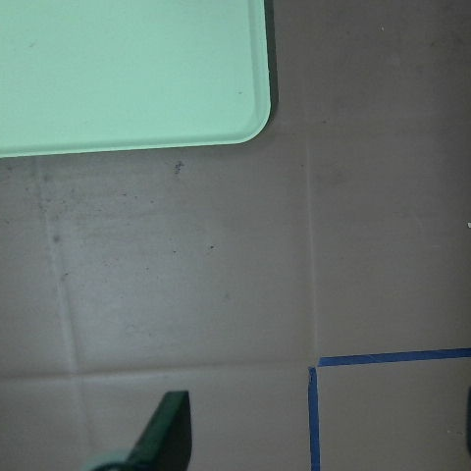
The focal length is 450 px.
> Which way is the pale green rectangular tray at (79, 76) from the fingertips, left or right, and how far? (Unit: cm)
Something like 20.5 centimetres to the left.
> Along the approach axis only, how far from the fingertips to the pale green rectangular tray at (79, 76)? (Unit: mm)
Around 265 millimetres to go.
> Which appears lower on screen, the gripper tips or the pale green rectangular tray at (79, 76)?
The gripper tips are lower in the photo.
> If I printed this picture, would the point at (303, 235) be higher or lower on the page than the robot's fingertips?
In the picture, the point at (303, 235) appears higher than the robot's fingertips.
